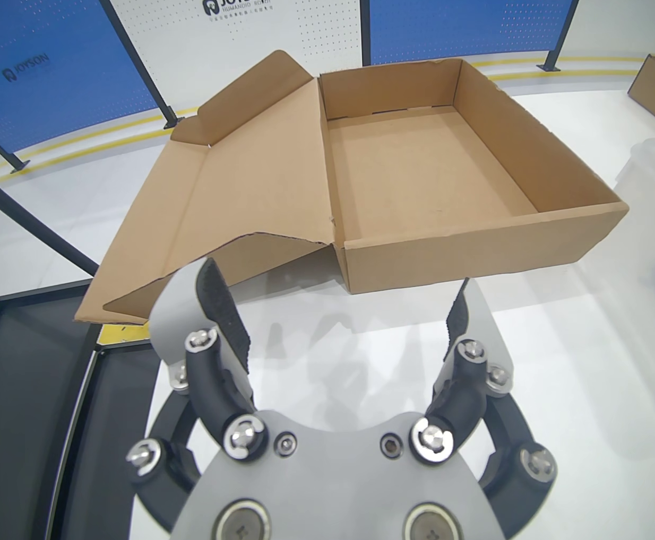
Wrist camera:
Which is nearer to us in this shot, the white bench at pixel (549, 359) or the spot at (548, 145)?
the white bench at pixel (549, 359)

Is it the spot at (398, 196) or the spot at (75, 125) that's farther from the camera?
the spot at (75, 125)

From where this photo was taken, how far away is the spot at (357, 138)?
36.9 centimeters

